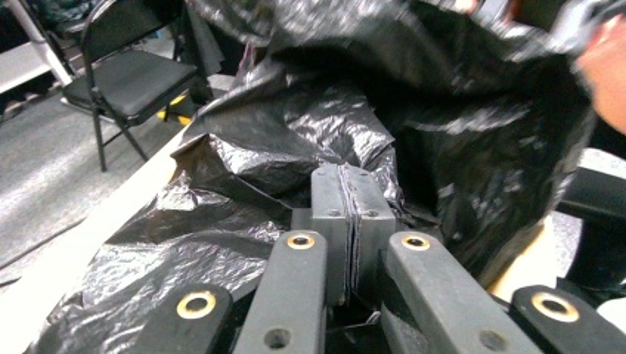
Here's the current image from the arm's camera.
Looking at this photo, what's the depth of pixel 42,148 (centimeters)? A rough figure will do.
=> It's about 165 centimeters away.
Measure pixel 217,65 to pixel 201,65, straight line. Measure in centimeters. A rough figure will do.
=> roughly 18 centimeters
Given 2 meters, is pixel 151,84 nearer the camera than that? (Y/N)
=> Y.
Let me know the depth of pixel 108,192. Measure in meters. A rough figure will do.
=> It's roughly 1.42 meters from the lens.
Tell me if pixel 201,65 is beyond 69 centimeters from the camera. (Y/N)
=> Y.
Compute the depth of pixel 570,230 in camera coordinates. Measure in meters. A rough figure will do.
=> 1.14 meters, roughly.
